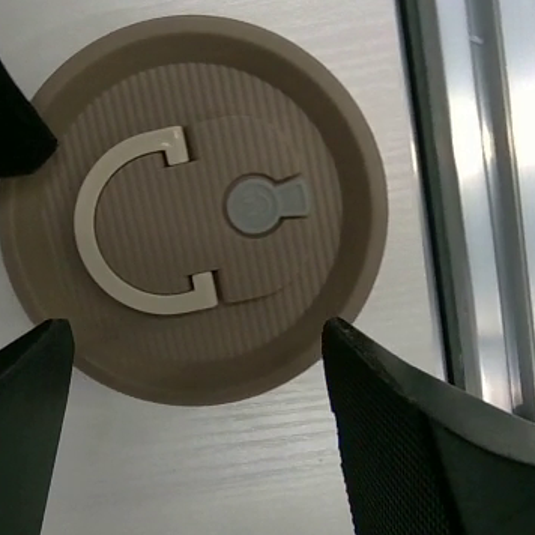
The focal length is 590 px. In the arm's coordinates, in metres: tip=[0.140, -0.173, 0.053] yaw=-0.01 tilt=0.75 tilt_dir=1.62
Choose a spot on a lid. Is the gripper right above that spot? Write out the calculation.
Lid: pixel (194, 206)
Where the gripper would land: (199, 311)
Offset right in the image ≈ -0.002 m
Offset up in the image ≈ 0.032 m
Image right, in the arm's axes = (cos(yaw), sin(yaw)) = (cos(-0.01), sin(-0.01)) = (1.000, -0.010)
Image up, in the arm's axes = (-sin(yaw), cos(yaw)) = (0.010, 1.000)
Move = offset right × image right + offset up × image up = -0.002 × (1.000, -0.010) + 0.032 × (0.010, 1.000) = (-0.002, 0.032) m
Target = tip + move = (0.140, -0.173) + (-0.002, 0.032) = (0.138, -0.141) m
Length of the move = √((-0.002)² + 0.032²) = 0.032 m
Lined up (within 0.02 m)? 0.032 ≥ 0.02, so no
